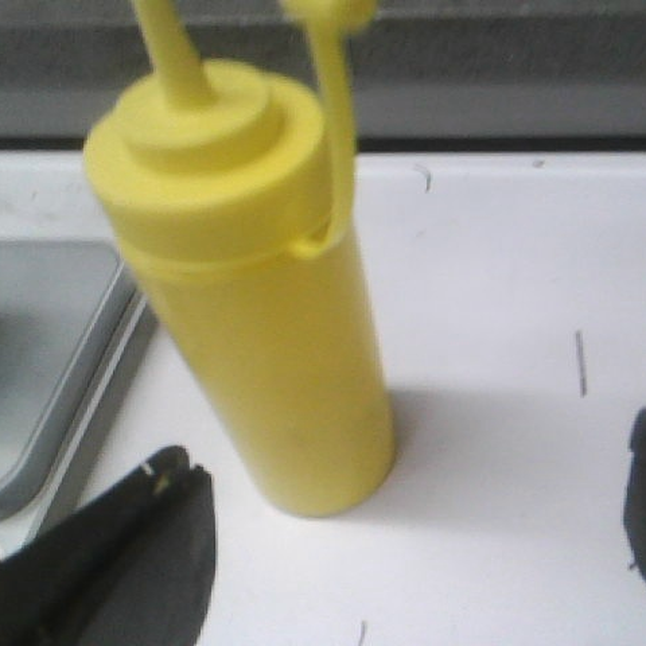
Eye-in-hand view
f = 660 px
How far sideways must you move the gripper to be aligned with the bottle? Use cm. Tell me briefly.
Roughly 4.3 centimeters to the left.

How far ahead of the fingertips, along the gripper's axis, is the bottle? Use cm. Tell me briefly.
5.0 centimeters in the pointing direction.

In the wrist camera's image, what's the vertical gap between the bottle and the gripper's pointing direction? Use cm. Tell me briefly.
4.9 centimeters up in the wrist view.

